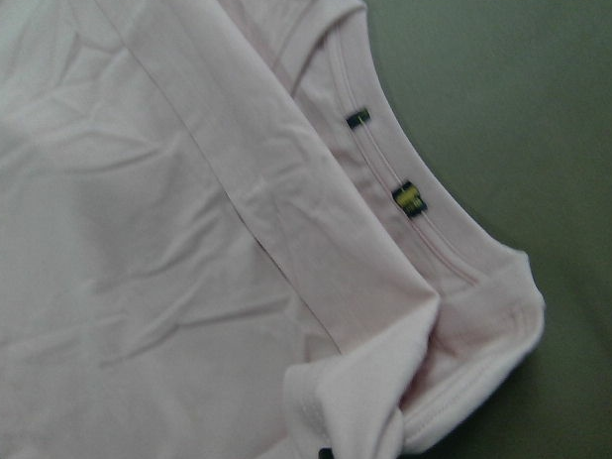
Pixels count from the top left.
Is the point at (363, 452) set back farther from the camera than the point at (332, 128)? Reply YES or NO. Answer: NO
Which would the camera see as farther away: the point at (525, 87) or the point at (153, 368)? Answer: point at (153, 368)
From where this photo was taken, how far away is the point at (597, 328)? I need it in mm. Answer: 217
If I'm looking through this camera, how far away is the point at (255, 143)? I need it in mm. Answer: 257
